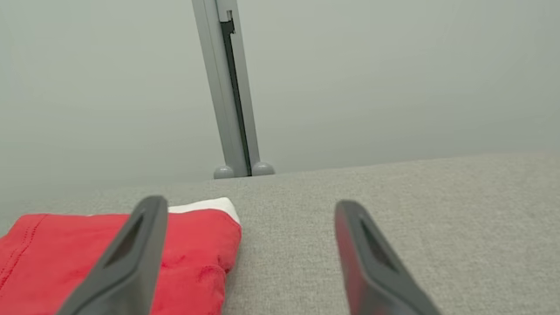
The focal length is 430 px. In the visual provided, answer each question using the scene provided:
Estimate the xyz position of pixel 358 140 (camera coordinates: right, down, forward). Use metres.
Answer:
(0.128, -0.029, 0.717)

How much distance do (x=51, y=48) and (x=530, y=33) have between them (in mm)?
723

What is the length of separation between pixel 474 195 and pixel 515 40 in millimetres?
378

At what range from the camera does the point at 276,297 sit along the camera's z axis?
10.65 inches

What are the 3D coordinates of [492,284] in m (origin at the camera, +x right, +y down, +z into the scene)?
(0.132, 0.079, 0.267)

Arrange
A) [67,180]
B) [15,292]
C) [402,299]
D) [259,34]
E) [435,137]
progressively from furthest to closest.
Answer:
[67,180]
[435,137]
[259,34]
[15,292]
[402,299]

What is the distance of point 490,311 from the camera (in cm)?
24.8

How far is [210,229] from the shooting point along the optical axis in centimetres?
28.1

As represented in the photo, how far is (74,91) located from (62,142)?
0.10m

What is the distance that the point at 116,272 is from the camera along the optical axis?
3.03 inches

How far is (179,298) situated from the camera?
21.9 centimetres

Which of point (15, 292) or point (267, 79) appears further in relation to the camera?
point (267, 79)

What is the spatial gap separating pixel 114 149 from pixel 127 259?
2.343 feet

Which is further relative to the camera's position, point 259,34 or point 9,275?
point 259,34

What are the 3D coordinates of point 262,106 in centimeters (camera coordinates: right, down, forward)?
(-3.2, -8.3, 70.1)

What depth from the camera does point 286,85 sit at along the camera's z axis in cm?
68.3

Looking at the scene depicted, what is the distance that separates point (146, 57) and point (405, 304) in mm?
667

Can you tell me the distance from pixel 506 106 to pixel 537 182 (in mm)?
338

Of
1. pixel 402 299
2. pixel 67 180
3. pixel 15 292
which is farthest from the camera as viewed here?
pixel 67 180

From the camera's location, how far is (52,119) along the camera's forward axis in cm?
72.4

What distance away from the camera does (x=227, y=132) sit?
0.73m

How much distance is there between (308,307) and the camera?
0.857ft

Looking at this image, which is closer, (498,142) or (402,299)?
(402,299)
